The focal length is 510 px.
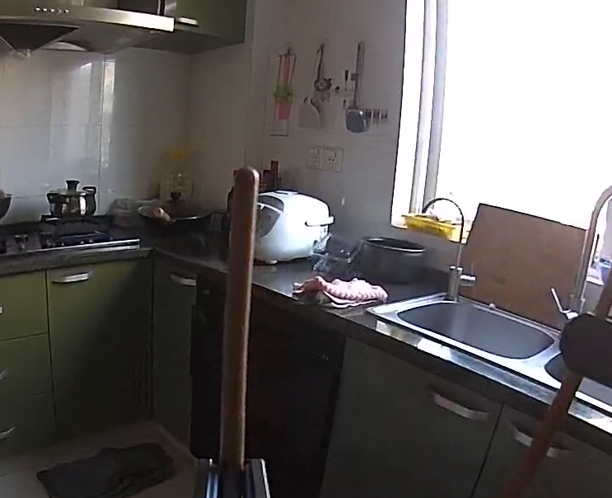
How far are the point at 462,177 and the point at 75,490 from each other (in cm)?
168.3

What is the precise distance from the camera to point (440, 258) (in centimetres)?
155.4

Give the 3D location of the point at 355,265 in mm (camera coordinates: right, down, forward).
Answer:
(150, 49, 1545)

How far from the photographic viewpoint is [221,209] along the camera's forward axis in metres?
2.105

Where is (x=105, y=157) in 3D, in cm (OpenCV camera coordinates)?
(-85.6, -43.0, 208.2)

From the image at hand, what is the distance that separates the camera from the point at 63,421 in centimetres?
158.4

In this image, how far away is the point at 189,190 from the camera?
223.5 centimetres

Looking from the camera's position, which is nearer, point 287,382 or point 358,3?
point 287,382

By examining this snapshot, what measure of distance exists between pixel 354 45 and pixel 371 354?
3.891ft

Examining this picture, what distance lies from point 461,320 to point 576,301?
0.316m

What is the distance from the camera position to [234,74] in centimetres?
213.4

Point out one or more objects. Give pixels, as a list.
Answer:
- brown wooden chopstick (238, 340)

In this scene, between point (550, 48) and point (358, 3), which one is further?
point (358, 3)

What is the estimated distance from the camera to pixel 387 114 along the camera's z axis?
169.3 cm

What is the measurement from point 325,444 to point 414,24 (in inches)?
54.47

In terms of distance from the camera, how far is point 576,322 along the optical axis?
0.140m

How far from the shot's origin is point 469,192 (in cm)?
162.3
